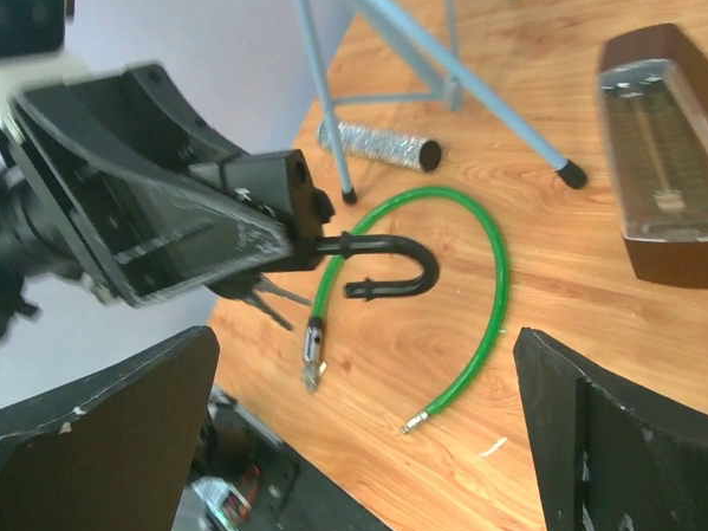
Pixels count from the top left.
Q1. Which of the gripper's sides, left or right, faces the metronome from the wrist camera's view?
A) right B) left
A1. A

Q2. Suppose a tracker confused the two and placed the metronome at the black curved shackle's location. In the image, is its error toward the left or right?
A) left B) right
A2. A

